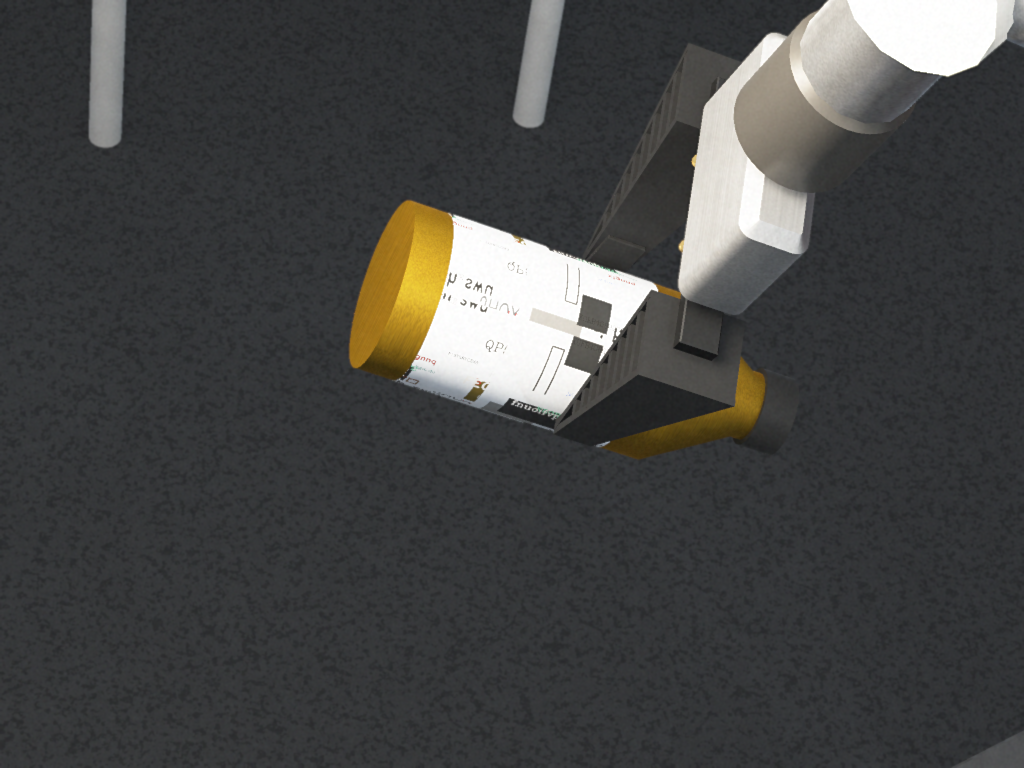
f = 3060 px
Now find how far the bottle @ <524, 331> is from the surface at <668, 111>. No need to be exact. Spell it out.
nine centimetres
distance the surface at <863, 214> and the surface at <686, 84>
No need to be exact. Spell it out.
one hundred sixty-nine centimetres
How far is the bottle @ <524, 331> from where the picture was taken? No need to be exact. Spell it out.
one hundred eight centimetres
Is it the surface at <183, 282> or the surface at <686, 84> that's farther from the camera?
the surface at <183, 282>
